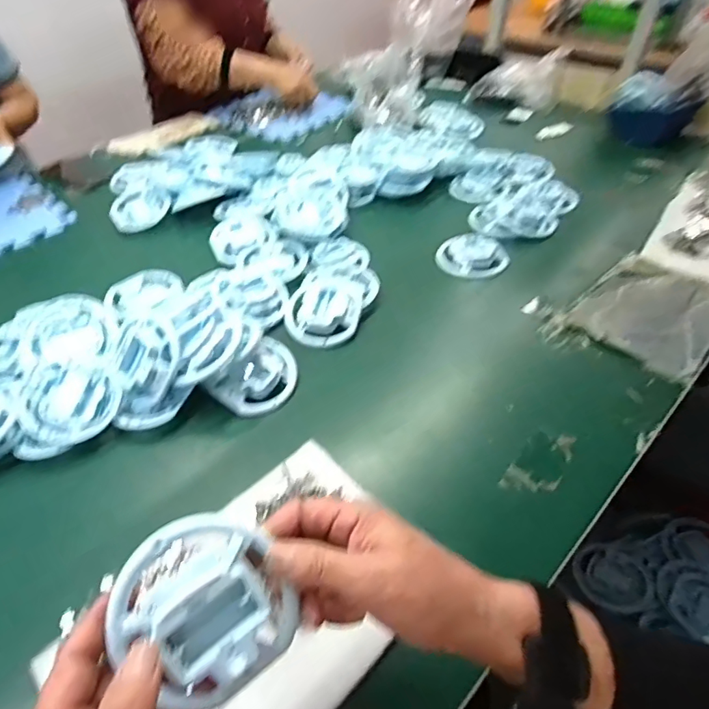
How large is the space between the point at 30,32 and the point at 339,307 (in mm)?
1241

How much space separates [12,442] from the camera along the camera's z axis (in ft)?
1.568

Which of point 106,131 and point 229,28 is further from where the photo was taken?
point 106,131

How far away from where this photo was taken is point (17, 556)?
1.481 feet

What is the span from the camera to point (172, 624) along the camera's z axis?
22.9 centimetres

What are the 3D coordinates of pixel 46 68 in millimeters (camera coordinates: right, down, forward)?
(-821, -751, 1271)

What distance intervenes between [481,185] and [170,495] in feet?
2.567

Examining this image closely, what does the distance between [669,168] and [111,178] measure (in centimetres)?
111.4

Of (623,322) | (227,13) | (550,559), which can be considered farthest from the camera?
(227,13)

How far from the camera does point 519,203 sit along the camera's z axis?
34.25 inches

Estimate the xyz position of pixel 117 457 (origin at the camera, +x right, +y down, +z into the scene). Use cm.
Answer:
(-28.0, 12.2, 53.3)

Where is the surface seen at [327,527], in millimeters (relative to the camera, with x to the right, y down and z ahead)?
(-17, 106, 286)

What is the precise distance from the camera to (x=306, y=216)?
0.799 metres

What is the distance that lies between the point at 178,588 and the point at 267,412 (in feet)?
1.017

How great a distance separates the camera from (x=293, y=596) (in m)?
0.274

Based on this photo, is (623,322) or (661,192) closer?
(623,322)

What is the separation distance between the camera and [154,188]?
2.967 ft

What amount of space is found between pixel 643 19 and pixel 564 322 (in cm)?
88.0

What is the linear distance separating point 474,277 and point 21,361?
2.067 ft

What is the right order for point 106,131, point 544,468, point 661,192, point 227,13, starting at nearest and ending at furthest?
point 544,468
point 661,192
point 227,13
point 106,131

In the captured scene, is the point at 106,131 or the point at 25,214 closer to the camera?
the point at 25,214

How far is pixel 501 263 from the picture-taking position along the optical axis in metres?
0.786

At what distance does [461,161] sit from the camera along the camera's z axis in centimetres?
101.3
